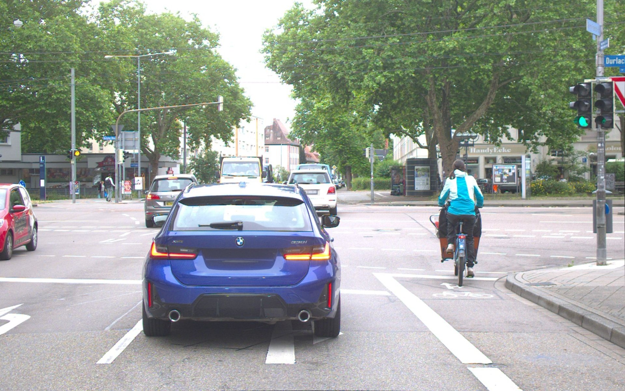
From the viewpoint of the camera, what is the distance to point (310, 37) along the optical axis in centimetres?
6338

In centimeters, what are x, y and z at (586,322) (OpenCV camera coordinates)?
(288, 135, 1162)

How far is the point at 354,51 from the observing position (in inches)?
2400

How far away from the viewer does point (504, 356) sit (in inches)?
380

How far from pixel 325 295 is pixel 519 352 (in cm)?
186

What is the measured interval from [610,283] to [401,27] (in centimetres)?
4882

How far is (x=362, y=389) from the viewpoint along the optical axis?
317 inches

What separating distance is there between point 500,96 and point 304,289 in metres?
57.9

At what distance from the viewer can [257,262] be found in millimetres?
9331

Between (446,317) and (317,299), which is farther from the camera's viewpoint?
(446,317)

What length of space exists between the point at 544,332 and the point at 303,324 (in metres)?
2.79

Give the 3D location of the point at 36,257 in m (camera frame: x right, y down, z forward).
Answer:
(-5.36, 1.28, 21.83)

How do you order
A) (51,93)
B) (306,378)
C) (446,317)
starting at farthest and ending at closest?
(51,93), (446,317), (306,378)

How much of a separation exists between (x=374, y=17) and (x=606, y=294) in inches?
1897

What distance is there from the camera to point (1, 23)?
79.2 metres

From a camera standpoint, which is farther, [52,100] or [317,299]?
[52,100]

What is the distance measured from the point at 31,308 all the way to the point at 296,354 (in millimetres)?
4942

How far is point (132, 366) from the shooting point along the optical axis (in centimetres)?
886

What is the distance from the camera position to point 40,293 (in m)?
15.2

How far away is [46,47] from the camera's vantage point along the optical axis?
77693 mm

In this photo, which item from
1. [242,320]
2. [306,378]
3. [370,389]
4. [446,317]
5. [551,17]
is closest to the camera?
[370,389]

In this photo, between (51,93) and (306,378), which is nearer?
(306,378)

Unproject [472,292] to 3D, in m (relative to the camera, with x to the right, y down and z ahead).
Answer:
(2.22, 1.37, 15.27)
